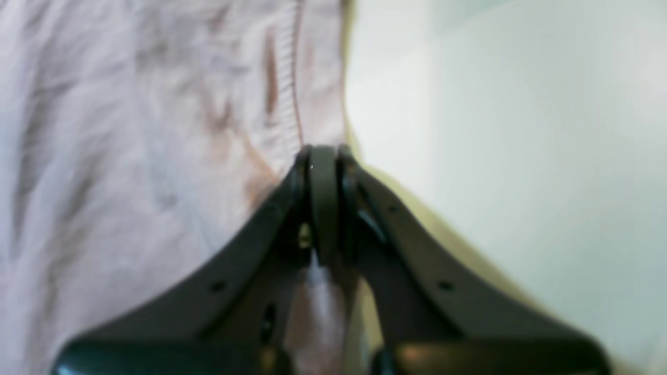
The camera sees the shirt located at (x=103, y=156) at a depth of 12.9 cm.
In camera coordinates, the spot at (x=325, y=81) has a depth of 11.8 cm.
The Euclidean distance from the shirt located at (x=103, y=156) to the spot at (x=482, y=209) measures 16.3 cm.
